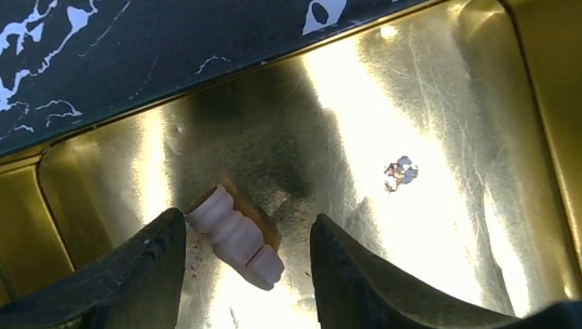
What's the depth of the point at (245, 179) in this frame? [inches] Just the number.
6.3
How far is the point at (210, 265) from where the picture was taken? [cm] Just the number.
16.5
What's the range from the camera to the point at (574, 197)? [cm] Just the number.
15.7
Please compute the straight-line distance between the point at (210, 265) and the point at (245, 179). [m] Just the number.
0.034
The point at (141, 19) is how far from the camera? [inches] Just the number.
6.1
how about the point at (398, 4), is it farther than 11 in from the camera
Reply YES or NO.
NO
